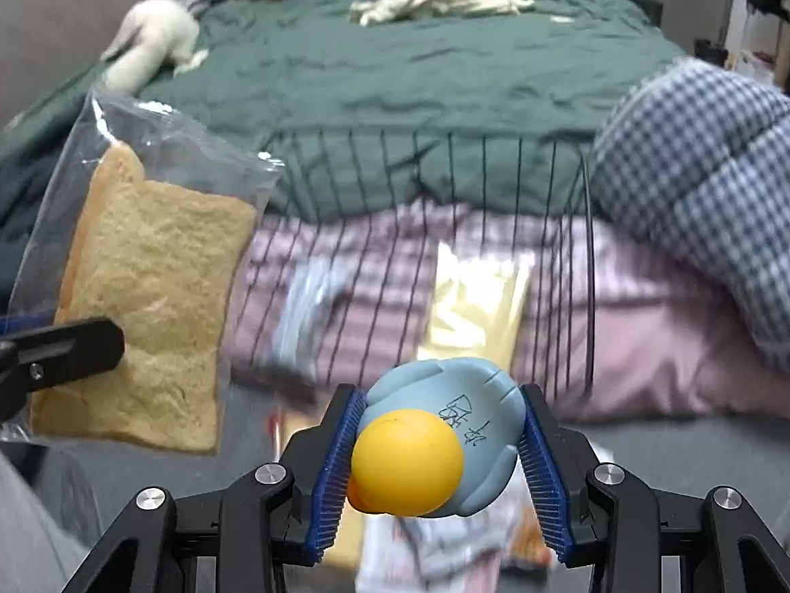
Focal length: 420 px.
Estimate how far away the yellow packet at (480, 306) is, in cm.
36.5
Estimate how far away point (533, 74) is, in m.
0.702
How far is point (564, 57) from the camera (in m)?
0.787
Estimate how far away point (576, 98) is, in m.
0.597
